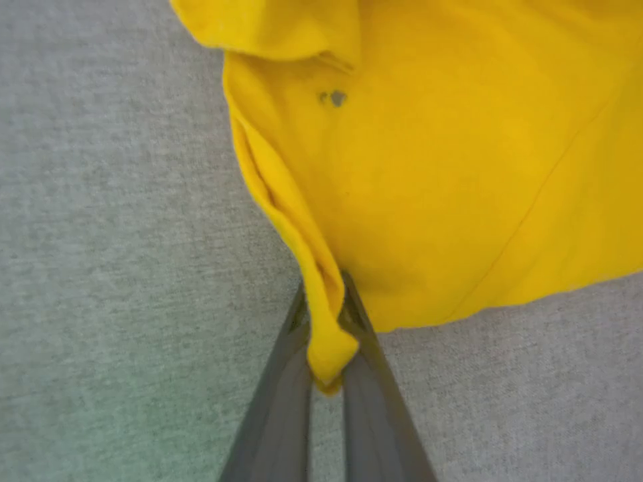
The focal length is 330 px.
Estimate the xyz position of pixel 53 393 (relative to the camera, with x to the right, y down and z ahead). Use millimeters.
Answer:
(-66, 38, 82)

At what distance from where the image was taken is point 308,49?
0.274ft

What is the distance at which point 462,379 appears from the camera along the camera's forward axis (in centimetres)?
10.5

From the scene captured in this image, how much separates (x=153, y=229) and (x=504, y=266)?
0.10 meters

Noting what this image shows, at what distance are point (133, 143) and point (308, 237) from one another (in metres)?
0.05

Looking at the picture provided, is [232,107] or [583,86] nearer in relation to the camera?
[232,107]

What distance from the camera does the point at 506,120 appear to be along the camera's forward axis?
0.10 metres

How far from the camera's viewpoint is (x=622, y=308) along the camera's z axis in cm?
11.7

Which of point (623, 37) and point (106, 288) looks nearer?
point (106, 288)

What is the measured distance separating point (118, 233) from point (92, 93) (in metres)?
0.04

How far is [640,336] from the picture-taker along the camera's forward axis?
12.0 cm

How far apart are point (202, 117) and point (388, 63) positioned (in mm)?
57

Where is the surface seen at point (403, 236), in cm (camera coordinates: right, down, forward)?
(2.4, -0.1, 9.5)

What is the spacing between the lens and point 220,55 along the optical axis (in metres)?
0.09

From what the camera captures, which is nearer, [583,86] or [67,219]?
[67,219]

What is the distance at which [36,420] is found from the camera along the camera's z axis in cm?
8.2

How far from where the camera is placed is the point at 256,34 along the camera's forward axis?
0.08m

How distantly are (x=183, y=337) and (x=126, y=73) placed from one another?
0.238 ft

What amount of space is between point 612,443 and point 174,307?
171mm

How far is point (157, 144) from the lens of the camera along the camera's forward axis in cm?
8.9

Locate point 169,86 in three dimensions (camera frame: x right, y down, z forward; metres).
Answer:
(-0.042, -0.042, 0.091)
